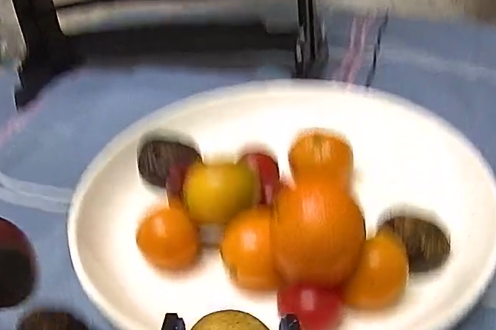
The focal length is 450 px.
Q1. Depth to the orange located at (317, 228), please.
A1. roughly 180 mm

Q2. Camera-wise, the white plate located at (414, 162) or the red tomato located at (317, 308), which is closer?
A2. the red tomato

Q3. please estimate depth for the fruit-filled plate located at (183, 218)
A3. roughly 240 mm

Q4. What's the straight distance from the white plate located at (414, 162) over to the orange located at (317, 228)?
A4. roughly 150 mm

